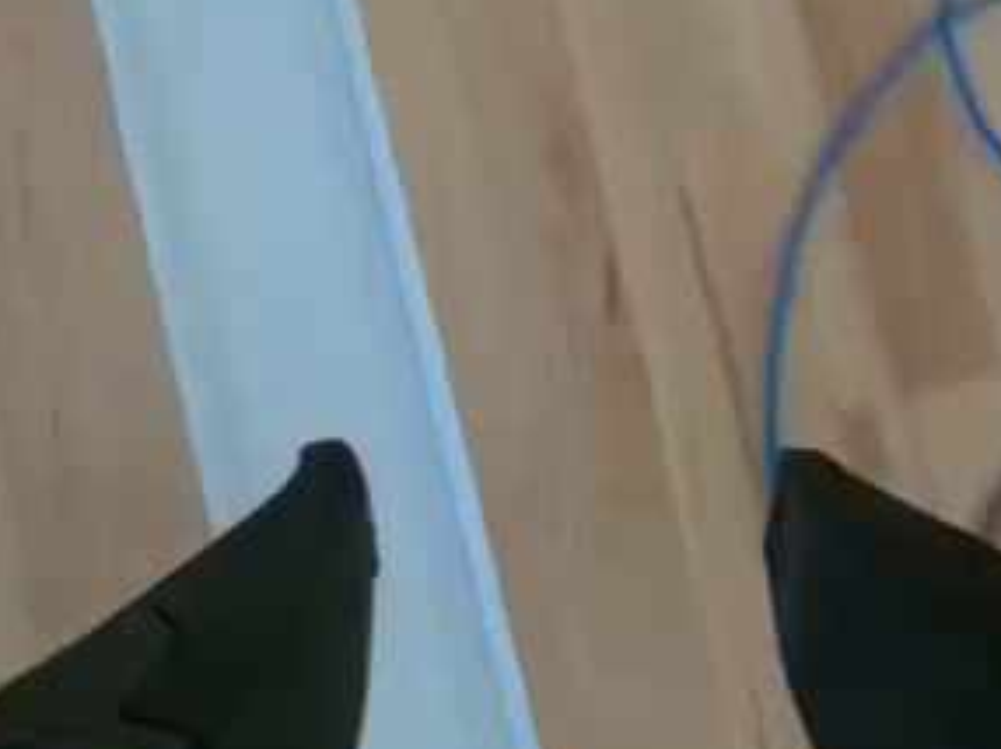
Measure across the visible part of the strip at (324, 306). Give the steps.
Physical span ≈ 5.3 cm
Endpoints: (169, 344), (424, 282)
Apparent span = √((424 − 169)² + (344 − 282)²) = 262 px
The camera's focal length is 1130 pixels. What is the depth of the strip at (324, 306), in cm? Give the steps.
Depth = focal length × physical span / apparent span = 1130 × 5.3 / 262 = 22.9 cm
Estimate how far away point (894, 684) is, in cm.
8.0
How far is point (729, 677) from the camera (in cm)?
24.0
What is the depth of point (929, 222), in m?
0.264
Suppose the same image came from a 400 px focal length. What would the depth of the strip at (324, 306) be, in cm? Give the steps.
Depth = focal length × physical span / apparent span = 400 × 5.3 / 262 = 8.1 cm
